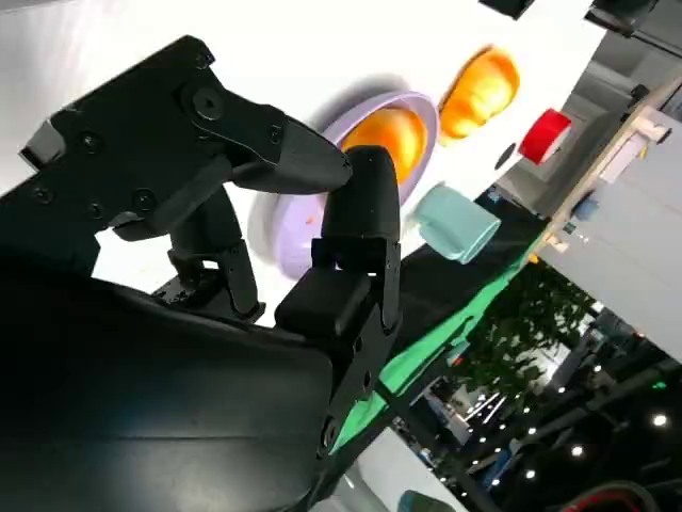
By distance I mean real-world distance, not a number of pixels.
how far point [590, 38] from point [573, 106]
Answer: About 1.58 m.
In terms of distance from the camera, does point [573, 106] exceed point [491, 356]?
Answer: No.
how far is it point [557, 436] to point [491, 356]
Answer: About 0.97 m.
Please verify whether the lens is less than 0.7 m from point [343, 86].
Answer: Yes.
